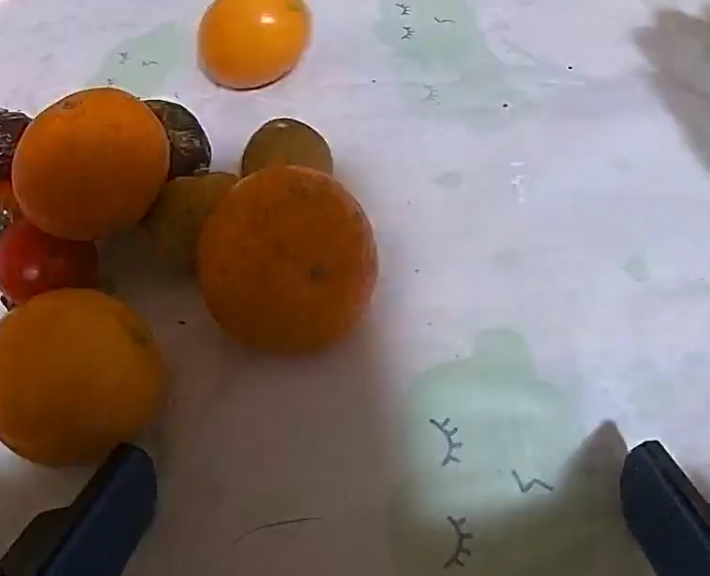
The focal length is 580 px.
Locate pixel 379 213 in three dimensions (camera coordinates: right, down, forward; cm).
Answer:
(0.7, -2.0, 15.6)

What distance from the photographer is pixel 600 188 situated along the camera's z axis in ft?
0.52

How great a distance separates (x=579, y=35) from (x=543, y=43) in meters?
0.02

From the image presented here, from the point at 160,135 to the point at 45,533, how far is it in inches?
3.54

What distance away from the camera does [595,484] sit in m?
0.11

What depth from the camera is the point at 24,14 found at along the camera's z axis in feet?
0.90

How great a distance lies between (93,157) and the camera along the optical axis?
11.3cm

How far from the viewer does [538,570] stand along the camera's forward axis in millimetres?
98

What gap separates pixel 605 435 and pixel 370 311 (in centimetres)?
6.2

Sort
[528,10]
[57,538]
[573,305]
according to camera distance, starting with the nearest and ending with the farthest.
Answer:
[57,538], [573,305], [528,10]

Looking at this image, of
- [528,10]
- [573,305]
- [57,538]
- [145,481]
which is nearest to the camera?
[57,538]

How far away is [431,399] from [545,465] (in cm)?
2.9

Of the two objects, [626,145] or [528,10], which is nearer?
[626,145]

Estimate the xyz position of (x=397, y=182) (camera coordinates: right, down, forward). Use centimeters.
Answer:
(1.2, -3.0, 16.3)

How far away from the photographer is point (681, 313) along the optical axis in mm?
131

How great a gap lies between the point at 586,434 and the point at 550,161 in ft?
0.29

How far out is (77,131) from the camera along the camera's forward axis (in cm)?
11.3

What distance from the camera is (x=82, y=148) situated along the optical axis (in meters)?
0.11

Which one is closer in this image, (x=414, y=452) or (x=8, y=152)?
(x=414, y=452)

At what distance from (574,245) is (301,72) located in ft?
0.39

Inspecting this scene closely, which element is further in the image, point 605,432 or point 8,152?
point 8,152

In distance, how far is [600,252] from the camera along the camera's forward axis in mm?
143

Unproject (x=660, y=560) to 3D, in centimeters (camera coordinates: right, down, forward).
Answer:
(5.4, 4.9, 8.4)
